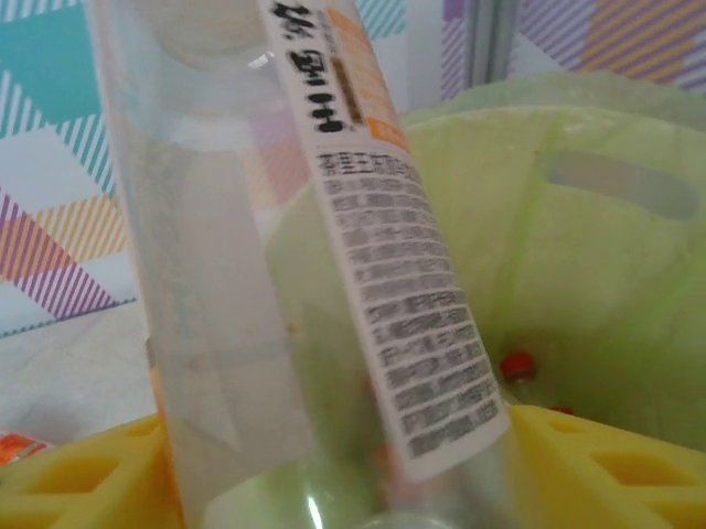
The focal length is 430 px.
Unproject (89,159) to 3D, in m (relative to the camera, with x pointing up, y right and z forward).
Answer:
(0.110, -0.264, 0.441)

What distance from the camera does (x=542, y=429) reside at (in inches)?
3.05

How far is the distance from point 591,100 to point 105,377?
0.56 metres

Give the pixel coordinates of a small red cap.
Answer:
(514, 366)

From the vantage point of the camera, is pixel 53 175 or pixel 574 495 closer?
pixel 574 495

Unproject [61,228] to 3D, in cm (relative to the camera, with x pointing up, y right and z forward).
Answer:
(4.3, -33.0, 49.5)

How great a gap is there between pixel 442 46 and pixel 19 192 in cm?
46.4

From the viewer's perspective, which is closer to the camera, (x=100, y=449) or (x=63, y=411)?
(x=100, y=449)

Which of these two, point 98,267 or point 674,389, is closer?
point 674,389

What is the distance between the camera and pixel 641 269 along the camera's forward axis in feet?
0.90

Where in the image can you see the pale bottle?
[309, 287]

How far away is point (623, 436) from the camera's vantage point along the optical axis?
0.240 ft

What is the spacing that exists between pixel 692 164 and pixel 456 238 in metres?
0.14

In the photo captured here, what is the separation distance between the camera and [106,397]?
1.669ft

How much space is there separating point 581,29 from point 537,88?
12.4cm

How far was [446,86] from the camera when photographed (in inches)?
18.58

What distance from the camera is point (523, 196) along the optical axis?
0.960 feet

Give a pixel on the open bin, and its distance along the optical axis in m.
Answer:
(618, 254), 0.281 m

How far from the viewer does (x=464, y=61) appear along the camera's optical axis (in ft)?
1.46

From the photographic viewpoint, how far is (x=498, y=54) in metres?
0.42
